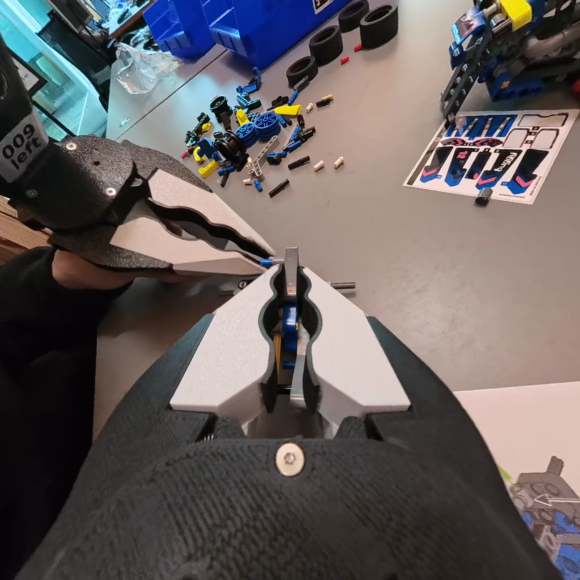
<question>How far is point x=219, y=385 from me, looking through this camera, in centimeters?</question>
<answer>6.8</answer>
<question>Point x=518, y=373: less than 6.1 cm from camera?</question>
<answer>no</answer>
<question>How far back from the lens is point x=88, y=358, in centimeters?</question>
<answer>24.9</answer>
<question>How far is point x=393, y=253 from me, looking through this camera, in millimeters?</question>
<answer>170</answer>
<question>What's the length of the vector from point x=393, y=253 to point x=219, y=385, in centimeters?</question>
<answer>14.6</answer>
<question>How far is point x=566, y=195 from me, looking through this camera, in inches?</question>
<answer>5.6</answer>
